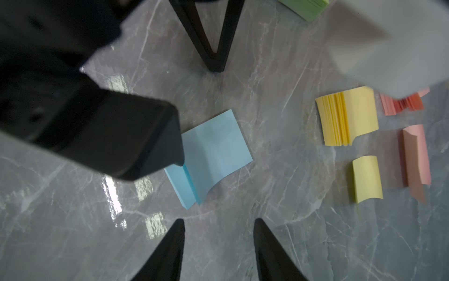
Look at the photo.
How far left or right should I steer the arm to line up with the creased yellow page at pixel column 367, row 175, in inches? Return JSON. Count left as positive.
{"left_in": -7.2}
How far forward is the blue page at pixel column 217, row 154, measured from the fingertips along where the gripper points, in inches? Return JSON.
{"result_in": 2.5}
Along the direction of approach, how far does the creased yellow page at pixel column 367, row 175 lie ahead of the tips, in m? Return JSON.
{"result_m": 0.095}
